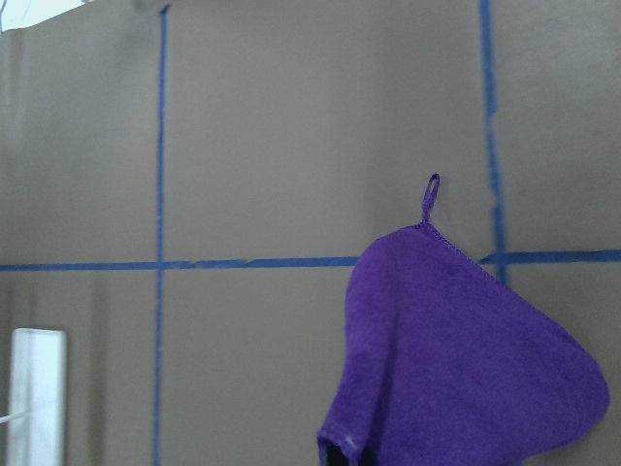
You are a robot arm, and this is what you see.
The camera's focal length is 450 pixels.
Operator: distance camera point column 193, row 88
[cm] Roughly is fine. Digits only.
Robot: 57
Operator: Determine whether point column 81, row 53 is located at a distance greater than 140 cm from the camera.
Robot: no
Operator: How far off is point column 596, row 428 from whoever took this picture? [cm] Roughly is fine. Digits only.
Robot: 35
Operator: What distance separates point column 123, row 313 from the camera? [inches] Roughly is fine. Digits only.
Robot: 23
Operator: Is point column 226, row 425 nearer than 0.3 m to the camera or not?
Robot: no
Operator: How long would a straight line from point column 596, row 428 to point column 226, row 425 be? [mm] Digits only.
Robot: 354
